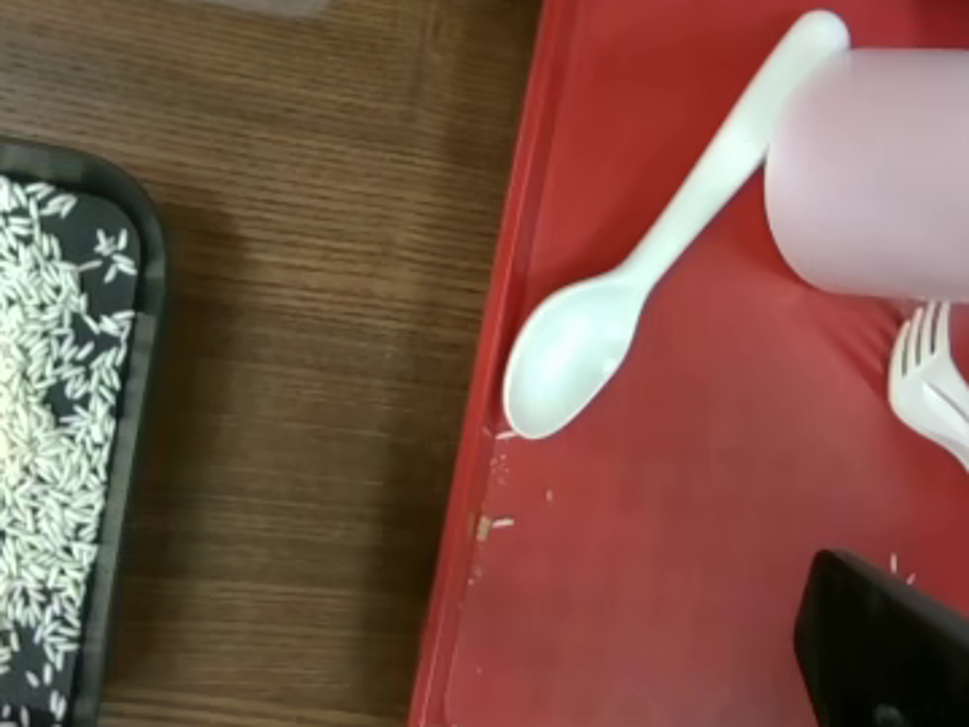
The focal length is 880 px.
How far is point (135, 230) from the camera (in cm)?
24.1
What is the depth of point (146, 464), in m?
0.252
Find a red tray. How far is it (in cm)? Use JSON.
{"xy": [738, 461], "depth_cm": 28.3}
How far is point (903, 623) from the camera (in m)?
0.077
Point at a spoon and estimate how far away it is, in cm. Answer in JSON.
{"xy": [577, 335], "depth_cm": 26.2}
